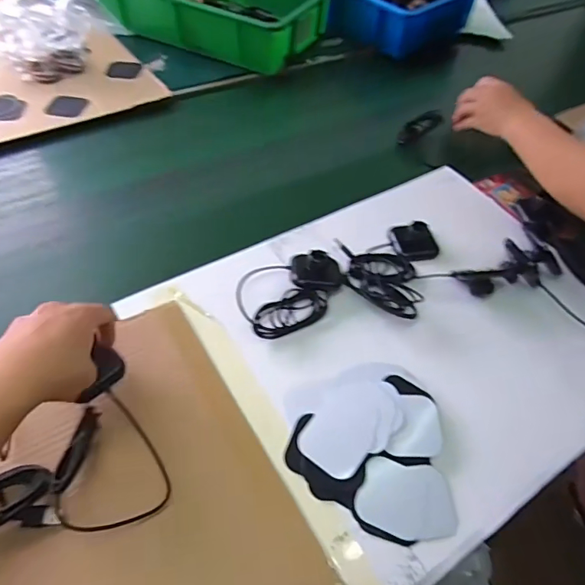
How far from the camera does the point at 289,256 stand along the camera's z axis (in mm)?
558

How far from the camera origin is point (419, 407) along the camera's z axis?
0.436 meters

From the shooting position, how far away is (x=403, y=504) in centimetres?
39.7

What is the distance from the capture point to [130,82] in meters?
0.782

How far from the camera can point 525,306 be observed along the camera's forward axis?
54.5 centimetres

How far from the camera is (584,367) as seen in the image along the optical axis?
0.501 m

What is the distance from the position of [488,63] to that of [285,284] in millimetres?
899

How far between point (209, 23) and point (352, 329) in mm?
625

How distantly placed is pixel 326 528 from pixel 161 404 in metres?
0.184

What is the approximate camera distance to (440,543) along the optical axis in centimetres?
38.1

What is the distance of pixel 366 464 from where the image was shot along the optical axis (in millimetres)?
410

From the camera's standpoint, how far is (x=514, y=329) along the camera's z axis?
527 millimetres

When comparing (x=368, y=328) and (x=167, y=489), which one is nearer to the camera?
(x=167, y=489)

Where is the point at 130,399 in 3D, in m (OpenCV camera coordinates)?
(-0.152, 0.100, 0.434)

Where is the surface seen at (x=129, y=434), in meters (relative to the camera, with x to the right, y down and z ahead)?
(-0.146, 0.127, 0.412)

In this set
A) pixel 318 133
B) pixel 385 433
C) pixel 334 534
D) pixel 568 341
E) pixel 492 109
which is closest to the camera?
pixel 334 534

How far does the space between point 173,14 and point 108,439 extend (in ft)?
2.521

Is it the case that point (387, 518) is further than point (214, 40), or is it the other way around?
point (214, 40)

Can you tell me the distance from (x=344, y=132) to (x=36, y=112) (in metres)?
0.486

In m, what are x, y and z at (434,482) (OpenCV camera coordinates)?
(0.126, 0.168, 0.408)

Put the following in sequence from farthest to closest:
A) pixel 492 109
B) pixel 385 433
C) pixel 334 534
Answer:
pixel 492 109 > pixel 385 433 > pixel 334 534

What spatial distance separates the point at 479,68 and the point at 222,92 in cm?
65.4

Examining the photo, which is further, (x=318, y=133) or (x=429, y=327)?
(x=318, y=133)
